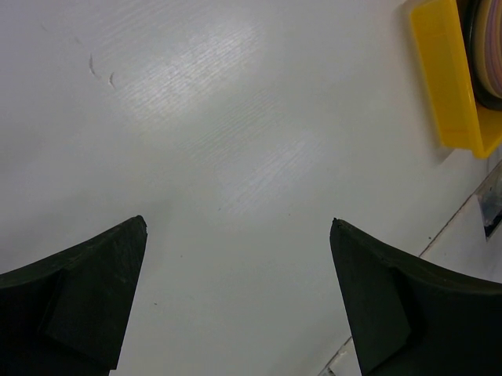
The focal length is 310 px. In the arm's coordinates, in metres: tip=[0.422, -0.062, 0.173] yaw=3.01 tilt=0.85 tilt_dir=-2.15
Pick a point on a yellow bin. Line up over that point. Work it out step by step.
Yellow bin: at (467, 125)
Going straight down, the gripper lands at: (171, 189)
Offset right in the picture ≈ 0.407 m
Offset up in the picture ≈ 0.068 m
Picture right, in the arm's axes = (cos(yaw), sin(yaw)) = (cos(3.01), sin(3.01)) = (-0.991, 0.131)
Picture up, in the arm's axes = (-sin(yaw), cos(yaw)) = (-0.131, -0.991)
Move = offset right × picture right + offset up × picture up = 0.407 × (-0.991, 0.131) + 0.068 × (-0.131, -0.991) = (-0.412, -0.014) m
New position = tip + move = (0.422, -0.062) + (-0.412, -0.014) = (0.010, -0.076) m
Length of the move = √((-0.412)² + (-0.014)²) = 0.412 m
Lined up before moving (within 0.02 m)? 0.412 ≥ 0.02, so no
